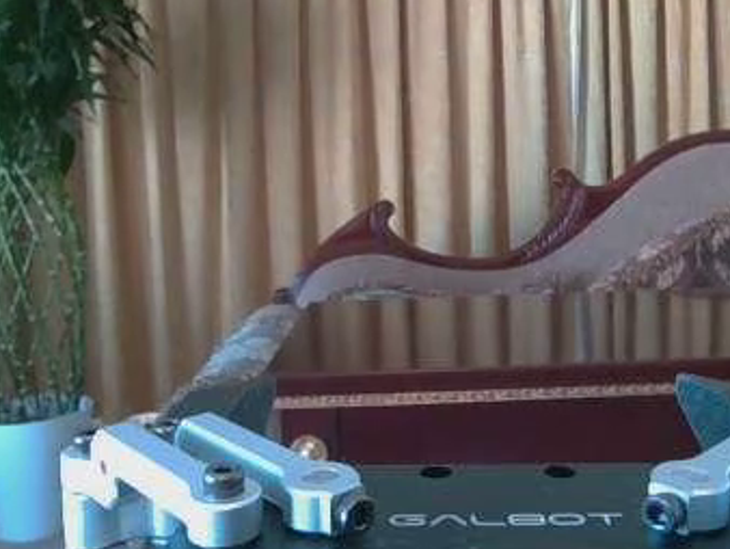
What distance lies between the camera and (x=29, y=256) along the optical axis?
245.1 centimetres

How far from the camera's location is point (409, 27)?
305.0cm

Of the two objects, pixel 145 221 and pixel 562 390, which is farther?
pixel 145 221

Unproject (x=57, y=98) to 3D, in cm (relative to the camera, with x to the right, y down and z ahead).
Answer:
(-86.9, -50.3, 244.7)

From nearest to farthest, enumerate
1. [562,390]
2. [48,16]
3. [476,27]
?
[562,390] → [48,16] → [476,27]

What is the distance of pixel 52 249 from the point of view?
2.55m

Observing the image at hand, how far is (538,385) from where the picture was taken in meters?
1.02

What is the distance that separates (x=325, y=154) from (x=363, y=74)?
12.88 inches

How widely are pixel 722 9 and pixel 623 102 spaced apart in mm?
518

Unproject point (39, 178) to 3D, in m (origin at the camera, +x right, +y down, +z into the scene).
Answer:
(-0.923, -0.279, 2.488)

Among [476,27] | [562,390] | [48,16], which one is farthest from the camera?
[476,27]

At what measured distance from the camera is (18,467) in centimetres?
249.3

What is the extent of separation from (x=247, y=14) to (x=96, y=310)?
3.995ft

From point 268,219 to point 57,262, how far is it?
2.739 feet

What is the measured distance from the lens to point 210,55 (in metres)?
3.10

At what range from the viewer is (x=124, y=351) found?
10.677 feet

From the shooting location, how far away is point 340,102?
10.166ft

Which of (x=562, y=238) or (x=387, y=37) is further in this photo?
(x=387, y=37)

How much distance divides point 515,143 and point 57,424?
1772mm

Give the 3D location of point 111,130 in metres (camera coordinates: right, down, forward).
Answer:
(-0.921, -0.529, 3.148)

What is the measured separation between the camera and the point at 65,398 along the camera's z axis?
2633mm

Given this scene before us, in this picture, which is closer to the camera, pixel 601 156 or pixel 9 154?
pixel 9 154

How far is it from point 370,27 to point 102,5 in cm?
99.3
